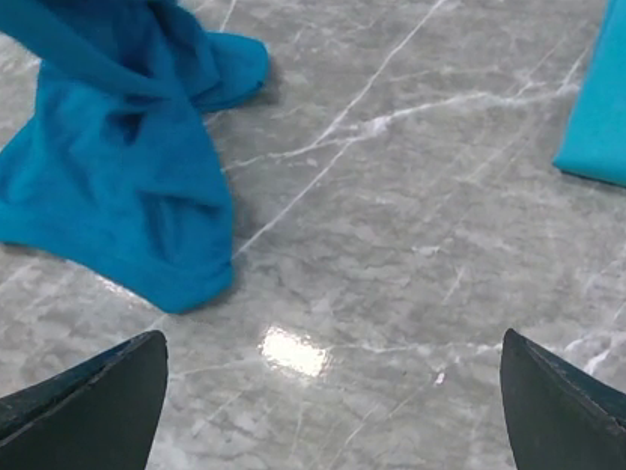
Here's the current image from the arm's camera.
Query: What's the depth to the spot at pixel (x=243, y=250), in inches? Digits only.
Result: 16.0
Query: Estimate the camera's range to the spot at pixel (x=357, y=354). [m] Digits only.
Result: 0.364
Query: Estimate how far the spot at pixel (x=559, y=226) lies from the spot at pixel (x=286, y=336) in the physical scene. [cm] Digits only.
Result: 18.9
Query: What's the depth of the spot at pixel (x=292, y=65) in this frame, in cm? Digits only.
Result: 46.5
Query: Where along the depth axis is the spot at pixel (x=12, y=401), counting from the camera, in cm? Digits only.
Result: 10.1
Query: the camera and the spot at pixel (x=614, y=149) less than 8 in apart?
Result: No
